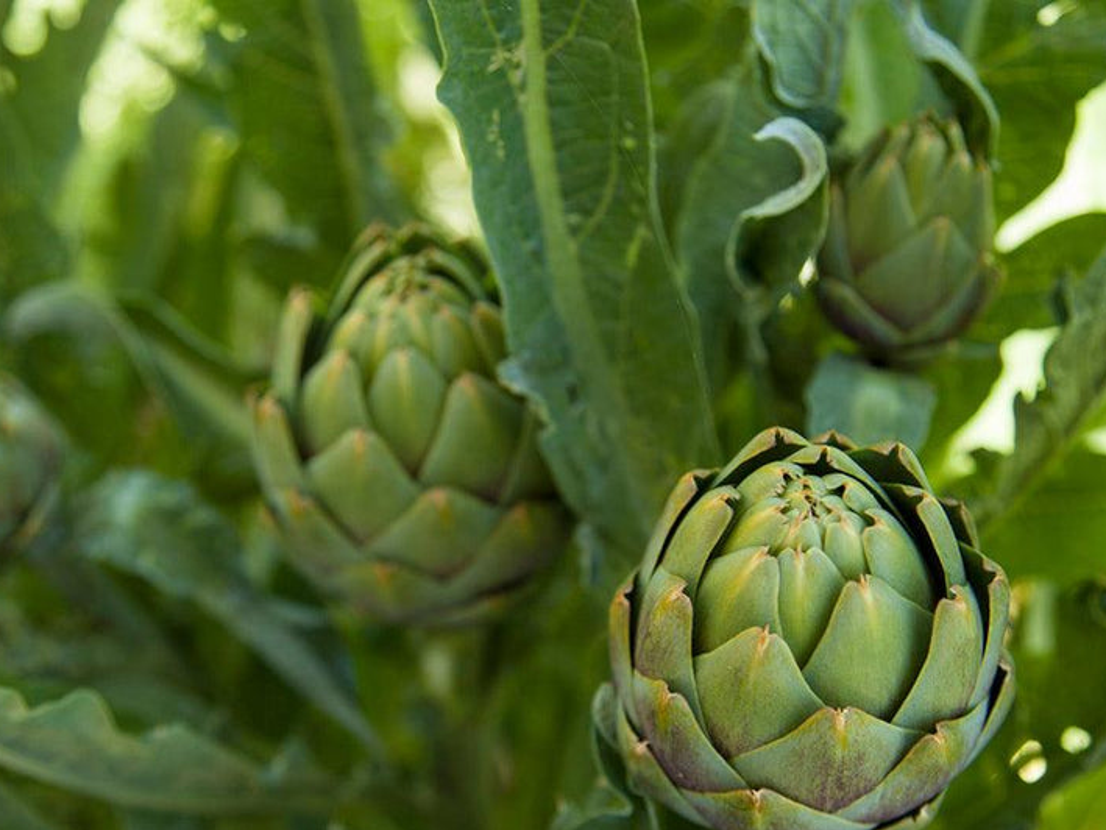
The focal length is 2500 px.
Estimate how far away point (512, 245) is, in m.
0.622
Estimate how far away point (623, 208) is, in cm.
63.2
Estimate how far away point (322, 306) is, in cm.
68.1
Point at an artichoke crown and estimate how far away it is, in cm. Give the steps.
Pixel: (807, 645)
Opposite edges: (718, 827), (907, 450)
Apparent size = sqrt((907 - 718)**2 + (827 - 450)**2) = 422 px
Physical size ~ 9.4 cm
Depth = focal length * physical size / apparent size = 2500 * 9.4 / 422 = 55.7 cm
